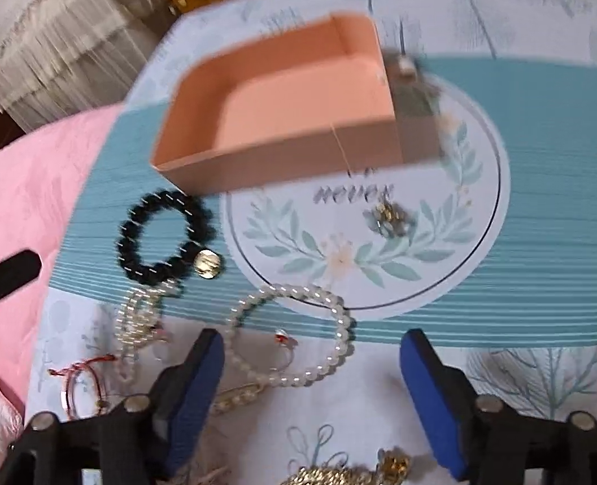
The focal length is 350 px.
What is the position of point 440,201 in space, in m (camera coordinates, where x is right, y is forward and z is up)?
(0.087, 0.197, 0.025)

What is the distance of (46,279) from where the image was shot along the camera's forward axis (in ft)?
1.74

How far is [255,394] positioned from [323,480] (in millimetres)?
65

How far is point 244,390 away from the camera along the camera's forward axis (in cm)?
19.4

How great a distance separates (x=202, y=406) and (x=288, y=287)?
0.12 metres

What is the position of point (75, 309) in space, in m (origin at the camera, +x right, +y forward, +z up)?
(-0.215, 0.279, -0.064)

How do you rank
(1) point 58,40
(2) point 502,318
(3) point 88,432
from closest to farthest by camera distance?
(3) point 88,432 < (2) point 502,318 < (1) point 58,40

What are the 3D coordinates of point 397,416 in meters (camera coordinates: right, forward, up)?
(0.051, 0.160, -0.092)

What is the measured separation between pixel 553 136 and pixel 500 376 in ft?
0.54

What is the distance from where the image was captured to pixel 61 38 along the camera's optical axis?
0.99 m

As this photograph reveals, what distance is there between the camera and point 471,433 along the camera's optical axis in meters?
0.07

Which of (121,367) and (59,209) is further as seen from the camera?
(59,209)

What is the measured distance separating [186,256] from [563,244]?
249mm

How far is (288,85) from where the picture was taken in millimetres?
280

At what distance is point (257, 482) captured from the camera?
169 mm

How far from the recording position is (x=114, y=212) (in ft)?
1.01

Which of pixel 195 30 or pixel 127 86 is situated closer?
pixel 195 30

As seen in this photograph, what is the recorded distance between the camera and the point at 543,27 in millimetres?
219

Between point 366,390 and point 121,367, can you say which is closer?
point 366,390

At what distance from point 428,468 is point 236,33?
458 mm

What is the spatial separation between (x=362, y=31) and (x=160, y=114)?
0.23m

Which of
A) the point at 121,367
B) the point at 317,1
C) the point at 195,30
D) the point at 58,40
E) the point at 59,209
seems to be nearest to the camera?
the point at 121,367

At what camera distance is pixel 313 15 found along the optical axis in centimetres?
32.5
